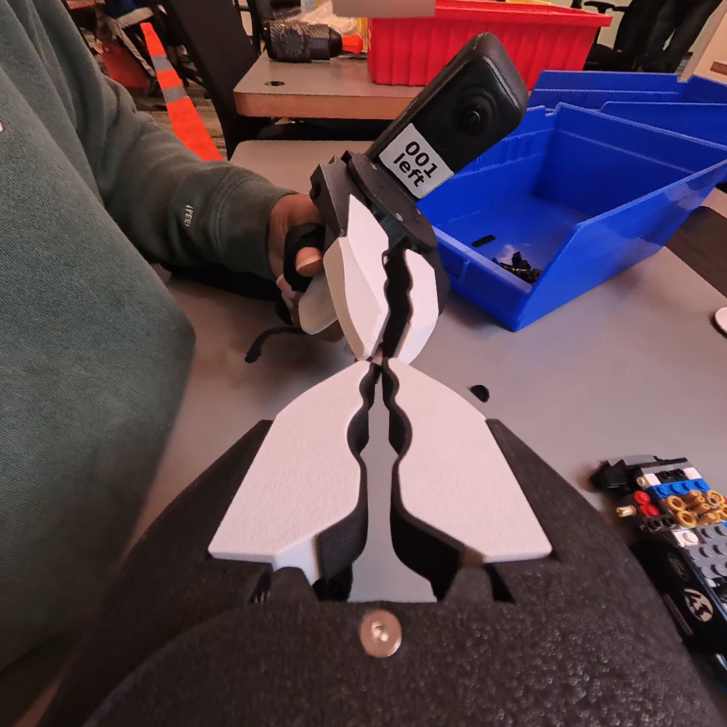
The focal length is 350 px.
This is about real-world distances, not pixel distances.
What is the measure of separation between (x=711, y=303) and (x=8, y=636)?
0.544 meters

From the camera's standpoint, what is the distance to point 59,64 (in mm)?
248

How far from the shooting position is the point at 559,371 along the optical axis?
0.903 ft

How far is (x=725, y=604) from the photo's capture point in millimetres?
155

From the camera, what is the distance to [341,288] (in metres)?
0.151

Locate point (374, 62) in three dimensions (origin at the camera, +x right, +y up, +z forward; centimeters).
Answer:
(2.3, 53.4, 66.9)

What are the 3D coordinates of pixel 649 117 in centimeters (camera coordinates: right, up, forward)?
(38.5, 32.7, 47.7)

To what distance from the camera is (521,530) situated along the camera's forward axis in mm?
64

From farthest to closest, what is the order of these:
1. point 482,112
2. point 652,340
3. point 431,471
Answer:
point 652,340 > point 482,112 > point 431,471

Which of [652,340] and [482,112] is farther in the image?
[652,340]

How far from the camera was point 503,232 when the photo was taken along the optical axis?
17.03 inches

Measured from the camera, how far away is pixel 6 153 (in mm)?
159

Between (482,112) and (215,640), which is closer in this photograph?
(215,640)

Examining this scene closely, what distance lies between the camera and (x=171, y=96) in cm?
186.6

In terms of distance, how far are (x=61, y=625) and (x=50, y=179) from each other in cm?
19.7

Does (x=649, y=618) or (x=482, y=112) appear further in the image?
(x=482, y=112)

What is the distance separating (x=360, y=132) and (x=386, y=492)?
0.719 meters

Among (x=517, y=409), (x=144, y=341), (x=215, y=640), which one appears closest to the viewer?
(x=215, y=640)

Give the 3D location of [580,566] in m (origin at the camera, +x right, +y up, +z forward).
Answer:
(0.038, -0.036, 0.057)

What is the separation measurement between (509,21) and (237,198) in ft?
2.120

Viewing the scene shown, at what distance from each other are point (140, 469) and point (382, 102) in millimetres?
673

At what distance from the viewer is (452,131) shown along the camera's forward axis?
7.96 inches

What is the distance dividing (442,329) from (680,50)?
410.6 centimetres
